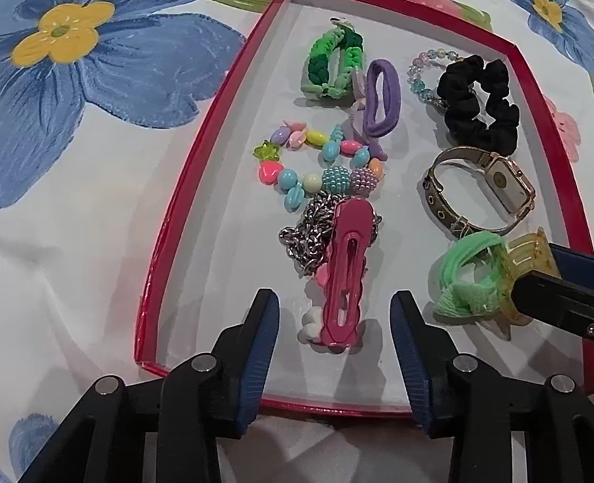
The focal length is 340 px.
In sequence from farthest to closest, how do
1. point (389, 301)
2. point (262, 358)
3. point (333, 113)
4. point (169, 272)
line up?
1. point (333, 113)
2. point (389, 301)
3. point (169, 272)
4. point (262, 358)

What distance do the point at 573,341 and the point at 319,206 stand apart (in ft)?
0.533

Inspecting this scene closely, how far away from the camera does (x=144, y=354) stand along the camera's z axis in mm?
99

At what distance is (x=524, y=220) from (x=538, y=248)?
0.058 meters

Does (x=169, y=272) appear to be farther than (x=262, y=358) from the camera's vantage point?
Yes

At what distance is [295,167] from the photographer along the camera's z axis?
0.162 m

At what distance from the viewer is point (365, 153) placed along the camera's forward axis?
16.5 centimetres

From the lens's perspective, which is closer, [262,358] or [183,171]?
[262,358]

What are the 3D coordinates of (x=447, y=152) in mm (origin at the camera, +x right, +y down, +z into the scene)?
(84, -49, 171)

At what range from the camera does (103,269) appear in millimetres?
122

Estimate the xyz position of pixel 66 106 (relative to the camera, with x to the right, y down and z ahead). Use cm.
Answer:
(-13.1, -7.0, 14.5)

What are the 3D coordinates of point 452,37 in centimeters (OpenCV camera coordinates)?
(13.2, -17.6, 23.2)

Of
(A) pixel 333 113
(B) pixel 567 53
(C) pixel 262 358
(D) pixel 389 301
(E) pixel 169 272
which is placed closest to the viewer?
(C) pixel 262 358

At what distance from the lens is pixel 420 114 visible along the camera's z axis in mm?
193

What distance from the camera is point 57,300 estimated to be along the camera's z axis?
4.39 inches

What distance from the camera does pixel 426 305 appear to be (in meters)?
0.144

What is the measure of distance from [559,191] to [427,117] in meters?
0.101

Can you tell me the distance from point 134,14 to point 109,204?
0.493ft

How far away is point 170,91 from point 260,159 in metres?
0.064

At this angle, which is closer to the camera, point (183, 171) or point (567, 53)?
point (183, 171)

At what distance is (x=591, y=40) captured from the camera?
32.7 centimetres

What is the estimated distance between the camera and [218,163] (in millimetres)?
152

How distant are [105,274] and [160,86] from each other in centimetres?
10.2
